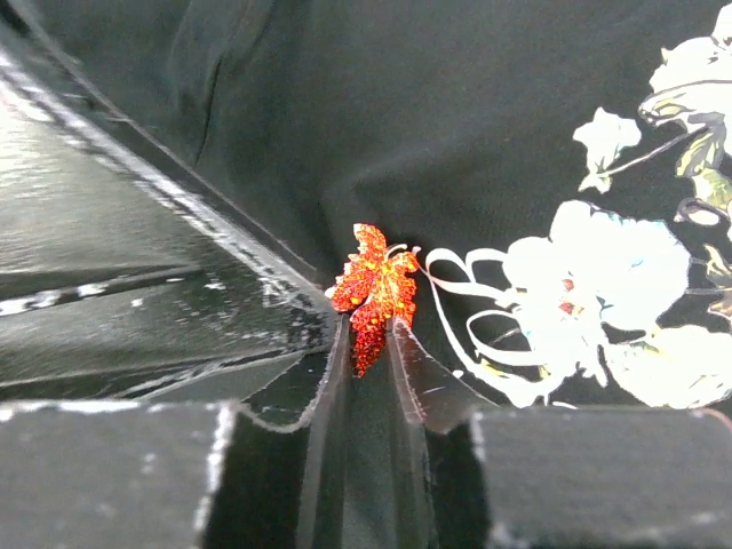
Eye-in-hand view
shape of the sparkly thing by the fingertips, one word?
Leaf
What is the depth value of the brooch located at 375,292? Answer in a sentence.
In this image, the depth of the brooch located at 375,292 is roughly 13.7 cm.
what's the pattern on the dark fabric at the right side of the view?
It has a print of pale flowers with stems and leaves.
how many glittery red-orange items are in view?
There is one glittery red-orange item.
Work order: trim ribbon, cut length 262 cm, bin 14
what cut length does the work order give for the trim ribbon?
The cut length is 262 cm.
